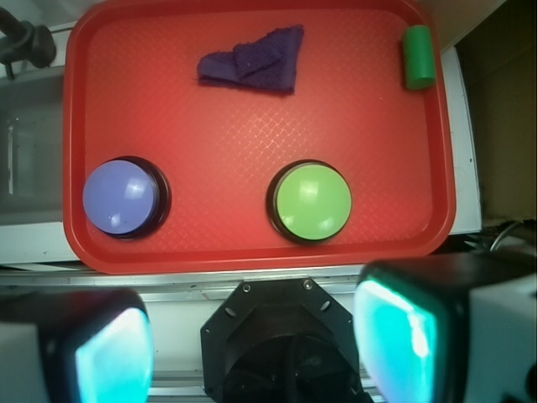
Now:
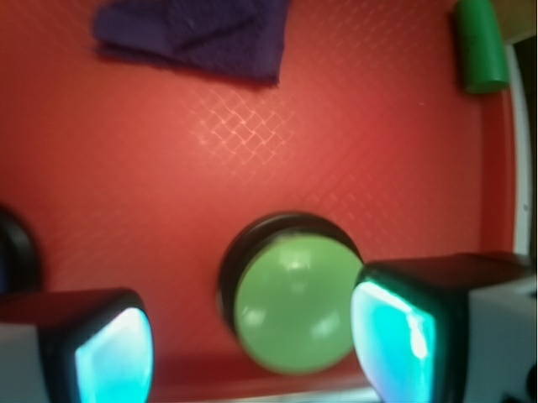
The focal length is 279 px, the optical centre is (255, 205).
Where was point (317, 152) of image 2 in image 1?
[318, 128]
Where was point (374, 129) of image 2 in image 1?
[351, 114]
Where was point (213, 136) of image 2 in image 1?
[260, 121]
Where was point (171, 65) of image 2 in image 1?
[237, 86]
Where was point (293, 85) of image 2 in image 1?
[303, 92]
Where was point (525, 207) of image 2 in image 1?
[471, 160]
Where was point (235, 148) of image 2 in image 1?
[272, 127]
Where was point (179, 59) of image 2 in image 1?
[242, 82]
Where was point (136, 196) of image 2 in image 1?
[220, 154]
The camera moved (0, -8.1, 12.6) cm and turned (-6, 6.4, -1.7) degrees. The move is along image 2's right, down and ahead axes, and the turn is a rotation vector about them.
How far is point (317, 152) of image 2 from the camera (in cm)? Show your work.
In image 1: (318, 128)
Lens distortion: small
With the camera's turn undone = (318, 128) rotated by (6, -6.4, 1.7) degrees = (290, 99)
Disparity in y = 99 − 152 = -53 px
Pixels from centre = 99 − 205 = -106 px
Depth = (focal length × move down − pixels from centre × move ahead) / disparity = (279 × (-8.1) − (-106) × 12.6) / (-53) = (-2259.9 − (-1335.6)) / (-53) = -924.3 / (-53) = 17.4 cm
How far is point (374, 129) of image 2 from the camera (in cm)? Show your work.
In image 1: (351, 114)
Lens distortion: small
With the camera's turn undone = (351, 114) rotated by (6, -6.4, 1.7) degrees = (323, 87)
Disparity in x = 323 − 374 = -51 px
Pixels from centre = 323 − 255 = 68 px
Depth = (focal length × move right − pixels from centre × move ahead) / disparity = (279 × 0 − 68 × 12.6) / (-51) = (0 − 856.8) / (-51) = -856.8 / (-51) = 16.8 cm
